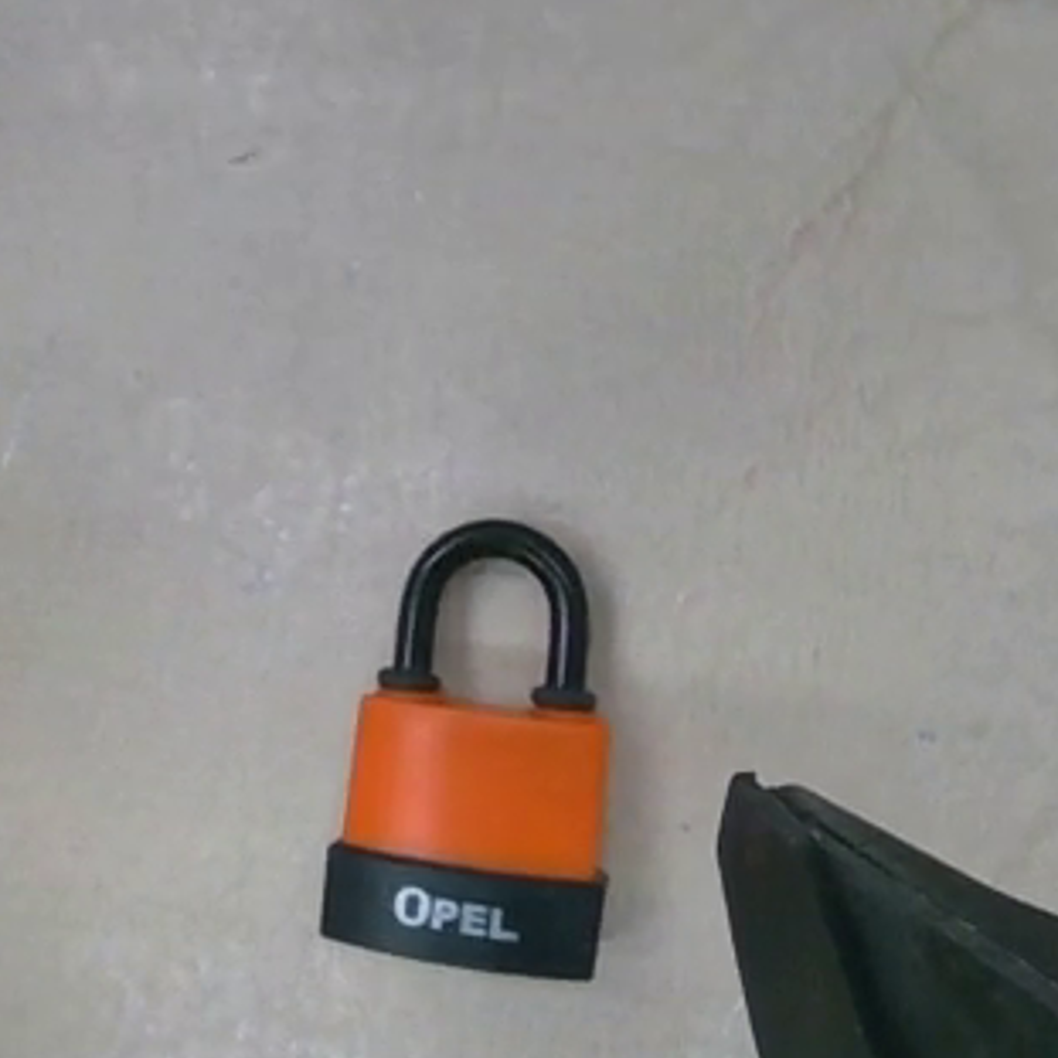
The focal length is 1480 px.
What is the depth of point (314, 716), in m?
0.27
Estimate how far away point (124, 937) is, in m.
0.28
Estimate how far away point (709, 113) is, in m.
0.25
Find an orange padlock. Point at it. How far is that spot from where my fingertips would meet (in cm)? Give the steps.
Where the fingertips would meet: pixel (344, 789), depth ≈ 14.8 cm
Orange padlock: pixel (460, 855), depth ≈ 23.8 cm
Ahead = object depth − fingertip depth = 23.8 − 14.8 = 9.0 cm
Right of the fingertips ≈ 1.7 cm
Down from the fingertips ≈ 2.7 cm
Distance = √(ahead² + right² + down²) = √(9.0² + 1.7² + 2.7²) = 9.5 cm
